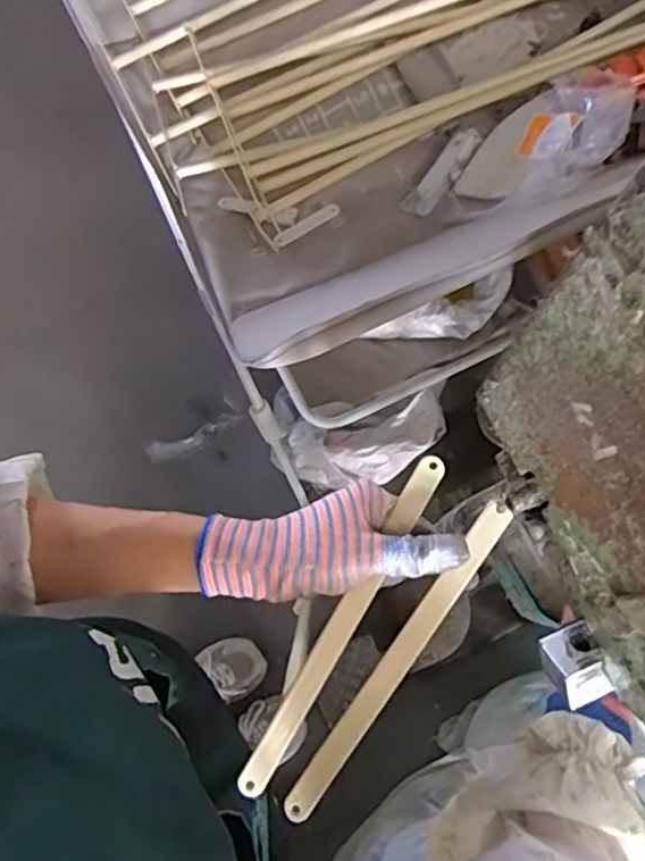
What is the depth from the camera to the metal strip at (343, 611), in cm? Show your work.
Edges: (435, 456), (244, 794)
Real size parallel to the image plane ≈ 23.6 cm
Size in the image = √((435 - 244)² + (794 - 456)²) = 388 px
Focal length ≈ 680 px
Distance = focal length · real size / size in the image = 680 · 23.6 / 388 = 41.4 cm
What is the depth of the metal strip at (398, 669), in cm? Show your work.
Edges: (504, 505), (289, 819)
Real size parallel to the image plane ≈ 23.1 cm
Size in the image = √((504 - 289)² + (819 - 505)²) = 381 px
Distance = focal length · real size / size in the image = 680 · 23.1 / 381 = 41.2 cm
